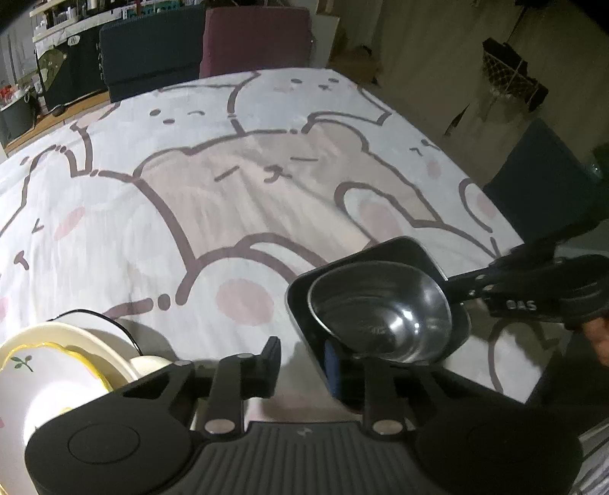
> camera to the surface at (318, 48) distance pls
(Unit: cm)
177.0 cm
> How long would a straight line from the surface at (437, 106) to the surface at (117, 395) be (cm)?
280.1 cm
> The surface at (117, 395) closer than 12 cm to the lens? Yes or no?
Yes
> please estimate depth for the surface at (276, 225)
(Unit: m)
0.281 m
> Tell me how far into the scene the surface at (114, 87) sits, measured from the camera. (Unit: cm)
70.4 cm
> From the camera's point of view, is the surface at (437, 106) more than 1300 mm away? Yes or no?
Yes
